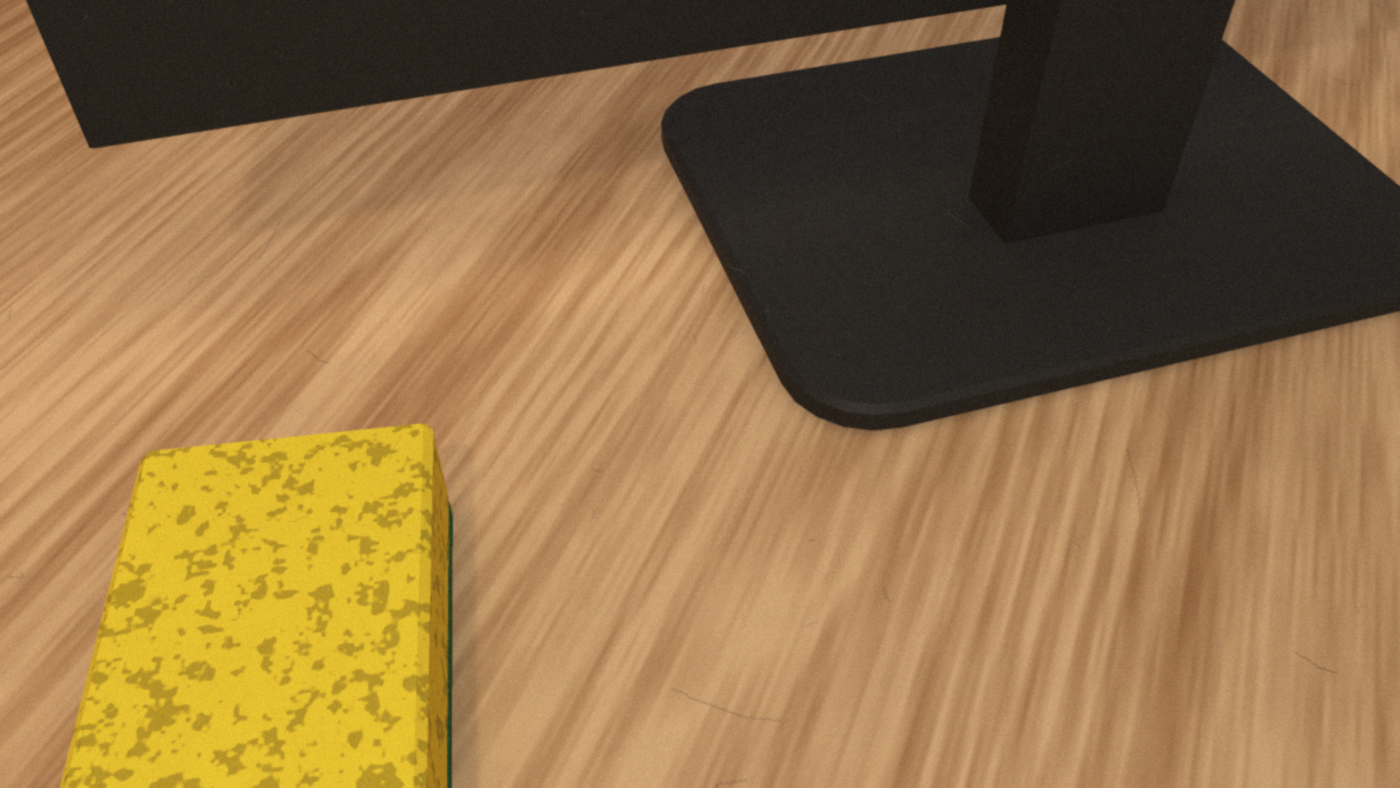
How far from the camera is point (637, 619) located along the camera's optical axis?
28.1 centimetres

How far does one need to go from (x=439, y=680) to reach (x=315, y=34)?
0.153m

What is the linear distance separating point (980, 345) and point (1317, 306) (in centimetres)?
10.1

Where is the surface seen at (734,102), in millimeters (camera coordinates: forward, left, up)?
(420, -12, 102)

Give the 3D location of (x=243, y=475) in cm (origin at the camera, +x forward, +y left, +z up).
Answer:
(26.8, 10.2, -1.8)

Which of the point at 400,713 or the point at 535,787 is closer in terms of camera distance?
the point at 400,713

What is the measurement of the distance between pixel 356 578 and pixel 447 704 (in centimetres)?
3.5

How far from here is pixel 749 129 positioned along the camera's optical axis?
0.408 metres

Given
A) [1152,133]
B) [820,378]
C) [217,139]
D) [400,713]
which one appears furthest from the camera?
[217,139]

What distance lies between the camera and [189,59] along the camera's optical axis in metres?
0.278

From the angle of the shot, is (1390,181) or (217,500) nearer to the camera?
(217,500)

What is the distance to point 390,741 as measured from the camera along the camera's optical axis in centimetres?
22.2

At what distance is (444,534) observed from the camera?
0.922 ft

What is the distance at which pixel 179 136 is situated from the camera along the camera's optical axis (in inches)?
16.63

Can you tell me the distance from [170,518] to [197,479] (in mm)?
11

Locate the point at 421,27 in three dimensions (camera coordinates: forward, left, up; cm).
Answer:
(28.9, 6.7, 8.9)

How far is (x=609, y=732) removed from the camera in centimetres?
26.1

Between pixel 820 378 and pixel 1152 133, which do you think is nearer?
pixel 820 378

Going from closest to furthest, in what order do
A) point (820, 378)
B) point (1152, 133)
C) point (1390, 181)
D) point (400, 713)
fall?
point (400, 713) < point (820, 378) < point (1152, 133) < point (1390, 181)

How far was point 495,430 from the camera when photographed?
1.062ft

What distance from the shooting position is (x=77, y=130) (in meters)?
0.425

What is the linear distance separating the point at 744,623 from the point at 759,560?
0.019 meters

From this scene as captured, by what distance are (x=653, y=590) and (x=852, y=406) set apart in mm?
74
